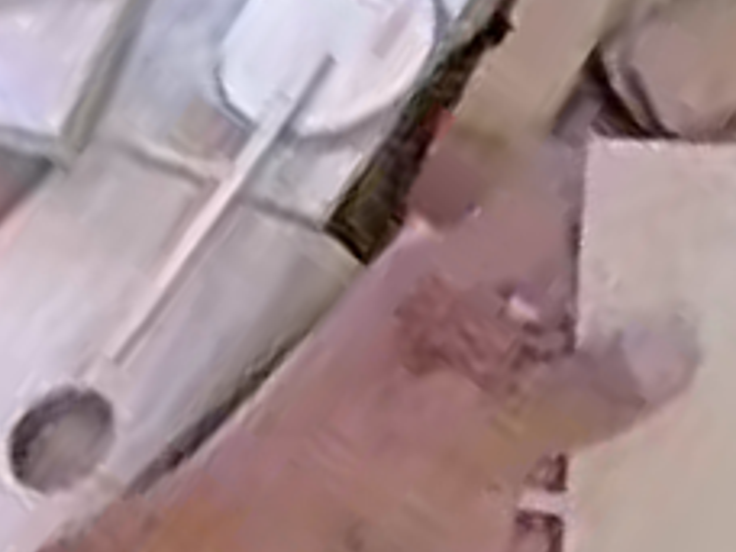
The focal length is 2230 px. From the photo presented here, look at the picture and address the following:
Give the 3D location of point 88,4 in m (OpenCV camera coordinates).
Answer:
(-0.094, -0.091, 0.749)

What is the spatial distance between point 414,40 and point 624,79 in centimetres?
9.2

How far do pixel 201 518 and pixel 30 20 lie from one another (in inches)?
12.44

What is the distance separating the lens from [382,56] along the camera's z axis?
71.1 cm

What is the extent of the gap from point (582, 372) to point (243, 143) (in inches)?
9.17

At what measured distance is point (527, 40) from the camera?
764 mm

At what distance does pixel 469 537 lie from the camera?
1.732 ft

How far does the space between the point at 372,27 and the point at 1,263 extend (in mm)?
145

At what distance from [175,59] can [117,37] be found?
24 millimetres

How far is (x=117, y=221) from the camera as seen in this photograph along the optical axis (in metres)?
0.719

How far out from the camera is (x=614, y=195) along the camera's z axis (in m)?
0.521

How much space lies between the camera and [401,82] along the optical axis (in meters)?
0.705

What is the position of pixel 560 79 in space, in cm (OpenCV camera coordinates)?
(6.6, -6.8, 76.2)

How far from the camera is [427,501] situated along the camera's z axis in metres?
0.493

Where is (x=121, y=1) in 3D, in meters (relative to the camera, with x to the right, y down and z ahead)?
(-0.083, -0.093, 0.750)

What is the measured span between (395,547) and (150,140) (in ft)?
0.885

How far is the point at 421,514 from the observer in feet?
1.620

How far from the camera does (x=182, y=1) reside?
0.746 m
